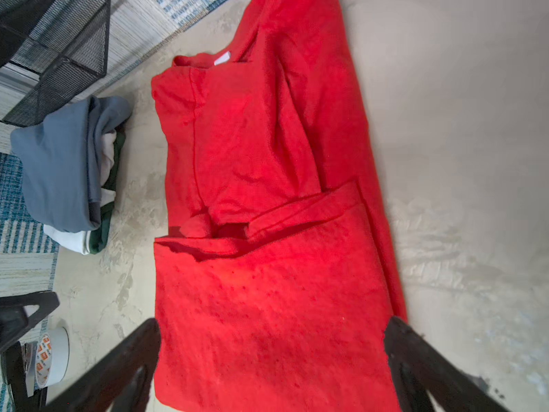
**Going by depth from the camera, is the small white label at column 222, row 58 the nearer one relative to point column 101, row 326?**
yep

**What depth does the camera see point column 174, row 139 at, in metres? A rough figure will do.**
0.33 m

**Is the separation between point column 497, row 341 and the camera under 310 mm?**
yep

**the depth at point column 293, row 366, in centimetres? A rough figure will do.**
19 cm

